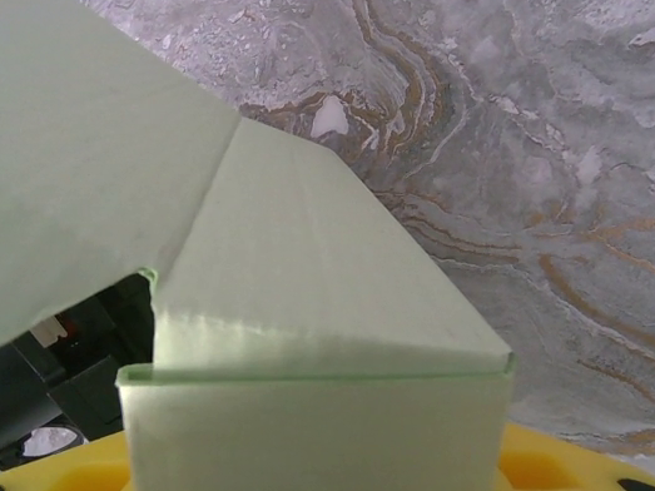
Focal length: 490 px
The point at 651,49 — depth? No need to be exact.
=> 0.13 m.
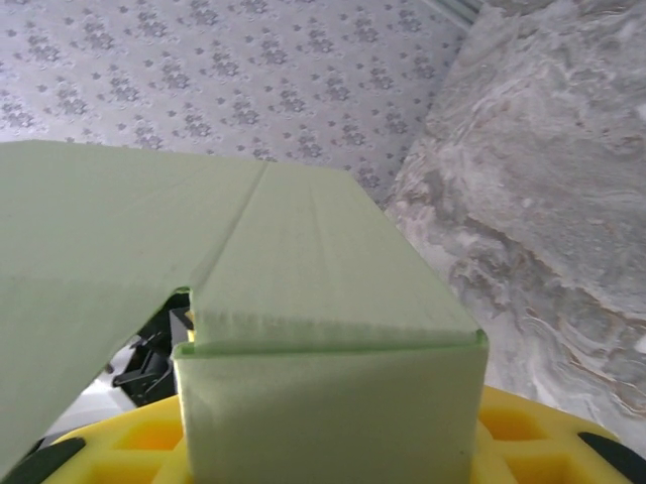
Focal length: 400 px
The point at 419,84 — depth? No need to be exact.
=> 0.75 m.
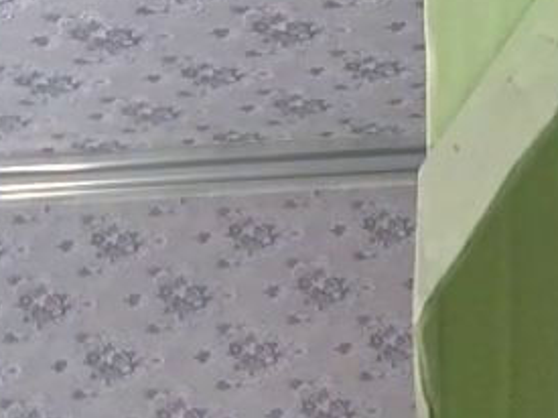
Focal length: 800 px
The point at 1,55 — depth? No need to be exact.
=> 0.64 m.
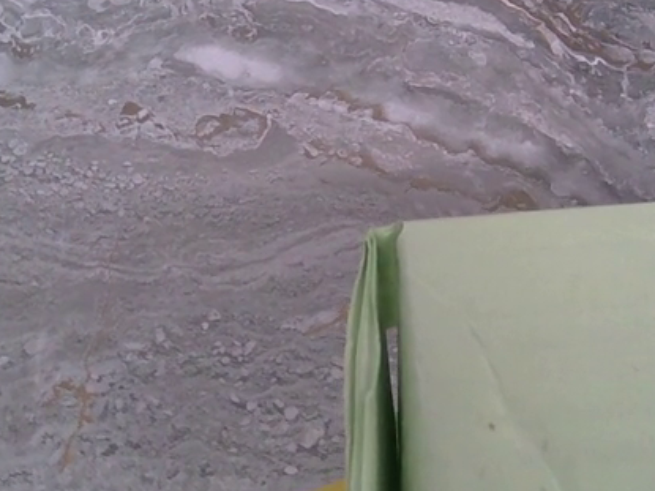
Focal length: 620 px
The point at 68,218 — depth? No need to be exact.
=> 0.17 m.
